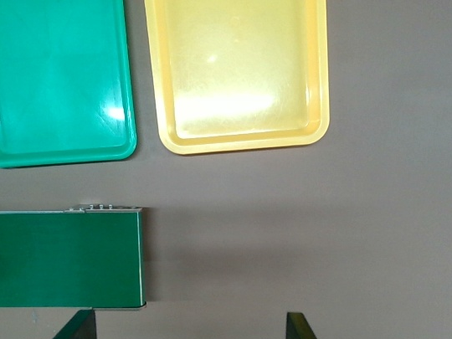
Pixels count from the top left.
Along the gripper's pointing direction, the yellow tray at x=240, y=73 lies ahead of the fingertips by 38cm.
Lining my fingers up with the yellow tray takes a sideways move of 5cm to the right.
In the wrist view, the vertical jog that puts the tool tip in line with the yellow tray is 22cm up.
